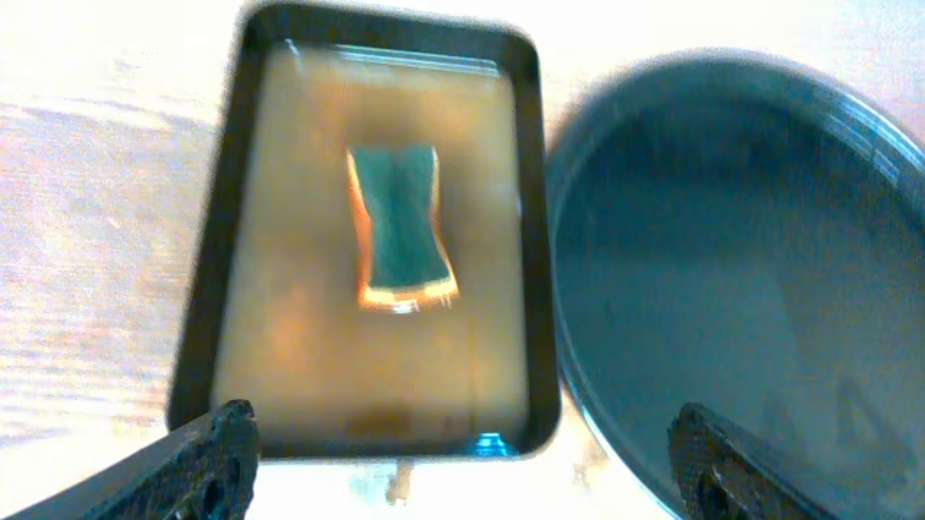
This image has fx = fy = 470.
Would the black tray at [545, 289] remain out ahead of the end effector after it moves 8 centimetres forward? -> yes
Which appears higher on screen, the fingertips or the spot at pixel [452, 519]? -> In the image, the fingertips appear higher than the spot at pixel [452, 519].
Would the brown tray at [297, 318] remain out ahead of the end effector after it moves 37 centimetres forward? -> no
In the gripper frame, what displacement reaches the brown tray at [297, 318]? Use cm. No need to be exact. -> Move the gripper 10 centimetres to the left, 7 centimetres down and 15 centimetres forward.
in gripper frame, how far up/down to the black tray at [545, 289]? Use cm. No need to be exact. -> The up/down offset of the black tray at [545, 289] from the tool axis, in the gripper's frame, is 6 centimetres down.
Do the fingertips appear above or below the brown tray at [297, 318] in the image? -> The fingertips appear below the brown tray at [297, 318] in the image.
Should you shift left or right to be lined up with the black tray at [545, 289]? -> Confirmed: right.
